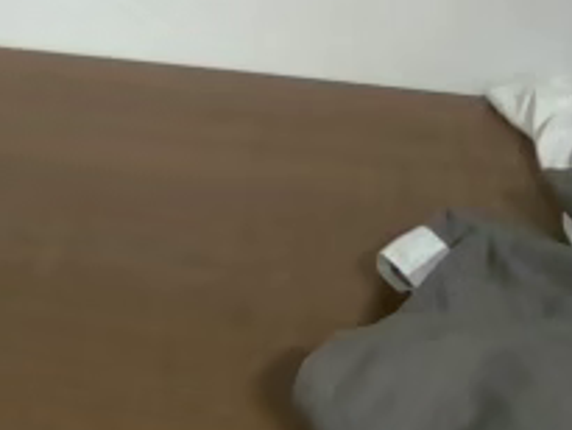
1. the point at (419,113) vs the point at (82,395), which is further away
The point at (419,113), it's more distant.
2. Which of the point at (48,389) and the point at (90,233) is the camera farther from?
The point at (90,233) lies farther out.
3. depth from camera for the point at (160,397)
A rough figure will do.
Depth: 35 cm.
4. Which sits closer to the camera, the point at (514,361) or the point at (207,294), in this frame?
The point at (514,361), I think.
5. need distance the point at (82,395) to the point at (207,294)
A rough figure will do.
Around 8 cm.
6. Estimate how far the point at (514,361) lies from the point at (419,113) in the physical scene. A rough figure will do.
About 30 cm, straight-line.
